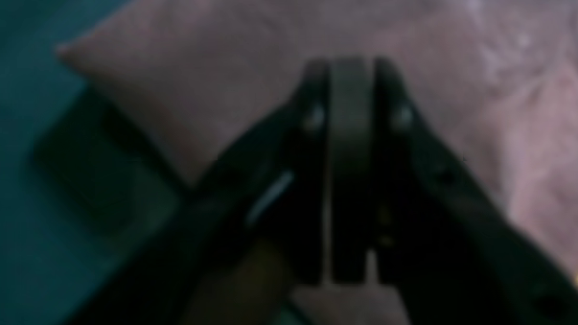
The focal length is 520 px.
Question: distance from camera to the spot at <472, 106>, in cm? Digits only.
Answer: 12.3

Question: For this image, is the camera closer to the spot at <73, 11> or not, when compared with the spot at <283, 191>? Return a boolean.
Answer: False

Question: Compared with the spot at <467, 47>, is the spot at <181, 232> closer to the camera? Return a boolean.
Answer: True

